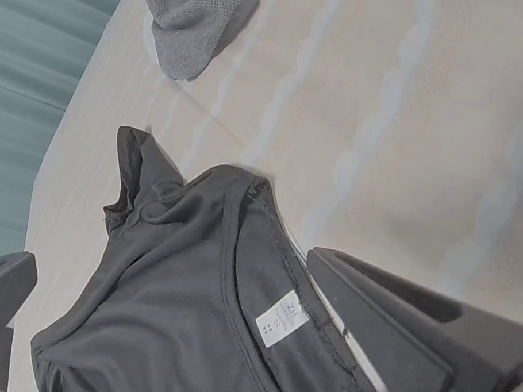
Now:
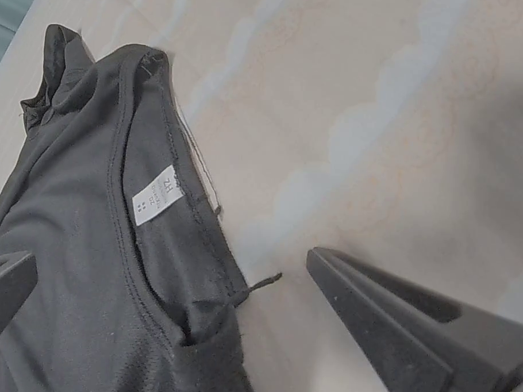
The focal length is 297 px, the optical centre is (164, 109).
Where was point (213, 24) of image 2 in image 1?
[311, 150]
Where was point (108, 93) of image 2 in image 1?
[214, 217]
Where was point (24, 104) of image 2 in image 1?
[107, 210]
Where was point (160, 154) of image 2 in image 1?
[276, 278]
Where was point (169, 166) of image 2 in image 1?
[290, 292]
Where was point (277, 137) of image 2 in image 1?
[393, 267]
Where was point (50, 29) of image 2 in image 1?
[121, 131]
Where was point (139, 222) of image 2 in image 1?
[268, 343]
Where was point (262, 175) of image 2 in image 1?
hidden
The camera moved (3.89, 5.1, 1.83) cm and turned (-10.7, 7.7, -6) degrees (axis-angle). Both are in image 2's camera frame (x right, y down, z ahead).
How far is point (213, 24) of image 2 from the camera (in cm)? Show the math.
Same point in image 1: (311, 150)
Lens distortion: too large to triangulate
Depth by eye ~ 17.4 cm
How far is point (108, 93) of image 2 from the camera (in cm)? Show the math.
Same point in image 1: (214, 217)
Lens distortion: small
With the camera's turn undone = (214, 217) rotated by (10.7, -7.7, 6) degrees = (164, 159)
Disparity in y = 159 - 93 = 66 px
Pixels from centre = 159 - 109 = 50 px
Depth = (focal length * move down - pixels from centre * move ahead) / disparity = (297 * 5.1 - 50 * 1.83) / 66 = (1514.7 - 91.5) / 66 = 1423.2 / 66 = 21.6 cm
